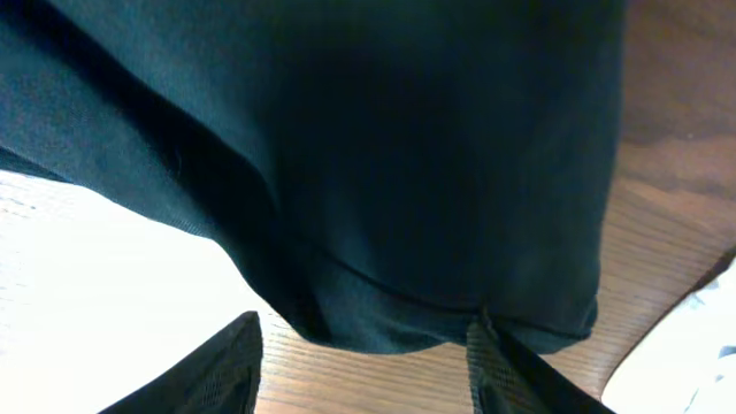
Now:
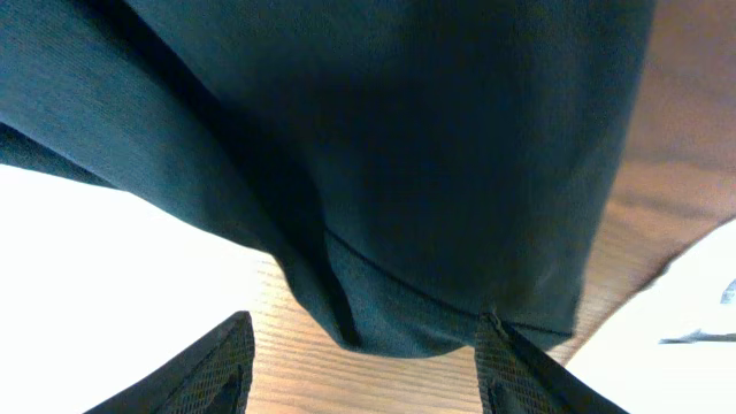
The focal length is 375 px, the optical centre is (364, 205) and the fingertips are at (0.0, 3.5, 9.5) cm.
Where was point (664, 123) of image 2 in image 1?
[701, 92]
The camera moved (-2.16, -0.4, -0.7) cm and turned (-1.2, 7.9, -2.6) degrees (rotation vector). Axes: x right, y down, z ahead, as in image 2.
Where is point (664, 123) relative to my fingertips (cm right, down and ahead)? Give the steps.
Match in image 1: (701, 92)
Lens distortion: small
With the camera's turn undone = (701, 92) rotated by (1.2, -7.9, 2.6) degrees = (623, 108)
Disparity in x = 623 - 664 = -41 px
Pixels from centre = 623 - 364 = 259 px
Depth = (focal length * move right - pixels from centre * move ahead) / disparity = (375 * (-2.16) - 259 * (-0.7)) / (-41) = (-810 - (-181.3)) / (-41) = -628.7 / (-41) = 15.3 cm
Right of the camera: about 12.4 cm
Down from the camera: about -3.4 cm
From the fingertips = (right, down, depth) - fingertips = (12.4, -3.4, 15.3) - (0.0, 3.5, 9.5) = (12.4, -6.9, 5.8) cm
Is that point where the fingertips would close? no
